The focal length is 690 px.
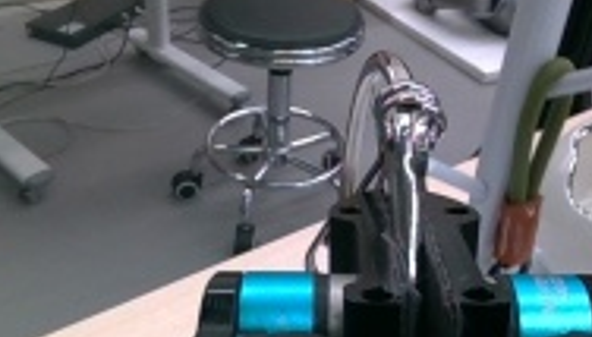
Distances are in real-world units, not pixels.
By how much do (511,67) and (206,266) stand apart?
1168 millimetres

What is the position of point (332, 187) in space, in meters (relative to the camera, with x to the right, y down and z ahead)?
(0.088, 0.047, 1.630)

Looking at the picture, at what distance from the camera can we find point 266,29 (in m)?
1.248

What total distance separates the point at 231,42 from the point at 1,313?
25.58 inches

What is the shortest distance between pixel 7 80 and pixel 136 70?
35.1 centimetres

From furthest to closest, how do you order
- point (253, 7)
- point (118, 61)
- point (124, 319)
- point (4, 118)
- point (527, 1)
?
point (118, 61), point (4, 118), point (253, 7), point (124, 319), point (527, 1)

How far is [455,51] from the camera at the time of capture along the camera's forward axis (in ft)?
7.252

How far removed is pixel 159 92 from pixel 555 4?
5.774ft

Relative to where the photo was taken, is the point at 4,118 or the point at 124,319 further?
the point at 4,118

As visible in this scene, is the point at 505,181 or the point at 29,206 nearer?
the point at 505,181

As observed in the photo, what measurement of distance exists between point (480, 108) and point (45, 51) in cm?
130.5

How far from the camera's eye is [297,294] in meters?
0.087

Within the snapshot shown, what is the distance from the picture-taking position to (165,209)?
1.533 meters

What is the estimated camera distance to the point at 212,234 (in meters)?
1.468

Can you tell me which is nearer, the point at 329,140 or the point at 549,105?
the point at 549,105

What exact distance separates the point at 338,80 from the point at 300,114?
470 millimetres

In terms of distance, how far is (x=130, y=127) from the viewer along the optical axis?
1798 millimetres

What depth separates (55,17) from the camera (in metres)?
2.224

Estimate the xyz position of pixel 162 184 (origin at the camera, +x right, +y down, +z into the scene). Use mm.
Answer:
(-308, 39, 1604)

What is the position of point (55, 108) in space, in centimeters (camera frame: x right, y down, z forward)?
(-63.3, -15.5, 185.3)

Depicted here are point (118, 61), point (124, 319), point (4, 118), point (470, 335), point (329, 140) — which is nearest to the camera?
point (470, 335)

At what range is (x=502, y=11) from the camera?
87.59 inches

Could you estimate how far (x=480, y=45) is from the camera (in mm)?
2261
